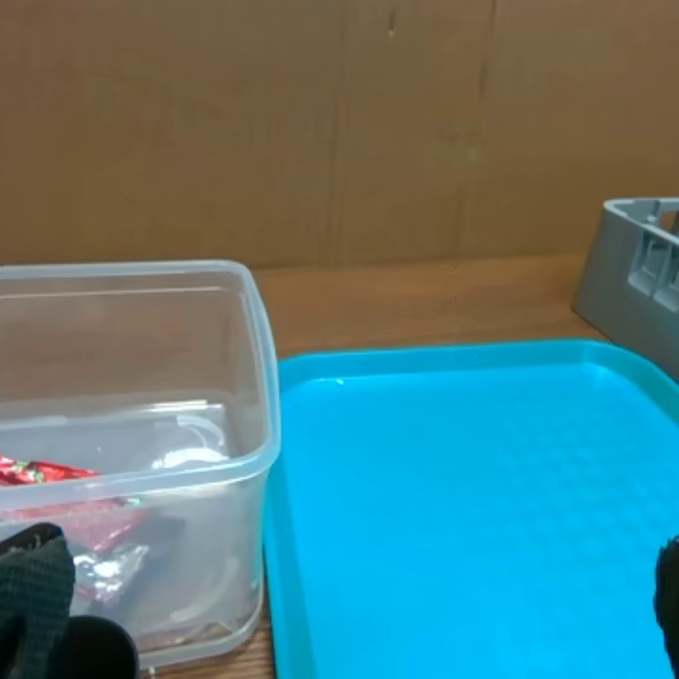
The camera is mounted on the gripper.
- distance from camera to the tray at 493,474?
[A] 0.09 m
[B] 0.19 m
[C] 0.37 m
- C
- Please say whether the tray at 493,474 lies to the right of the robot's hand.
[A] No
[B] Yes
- B
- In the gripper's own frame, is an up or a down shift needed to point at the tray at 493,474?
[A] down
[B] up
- A
